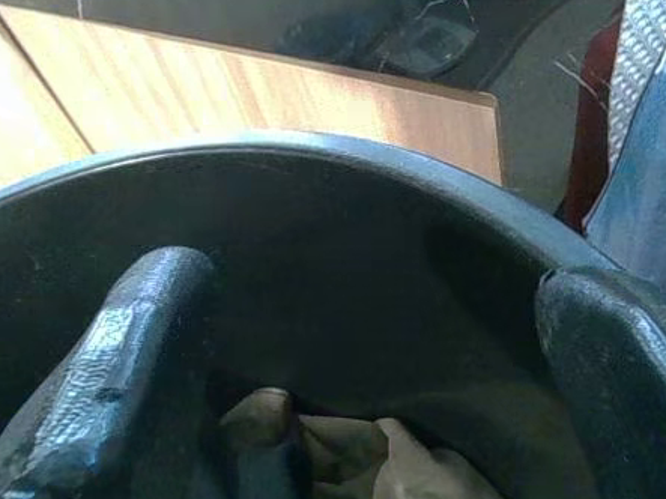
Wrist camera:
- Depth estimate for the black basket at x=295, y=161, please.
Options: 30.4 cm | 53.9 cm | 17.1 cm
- 17.1 cm
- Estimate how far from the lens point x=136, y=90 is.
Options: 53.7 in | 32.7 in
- 32.7 in
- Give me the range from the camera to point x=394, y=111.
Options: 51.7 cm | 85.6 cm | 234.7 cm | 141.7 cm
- 51.7 cm
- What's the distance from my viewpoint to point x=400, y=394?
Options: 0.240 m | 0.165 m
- 0.240 m
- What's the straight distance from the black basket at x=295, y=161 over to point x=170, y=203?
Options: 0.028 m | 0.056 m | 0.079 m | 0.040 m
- 0.056 m
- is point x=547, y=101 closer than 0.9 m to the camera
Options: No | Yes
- Yes
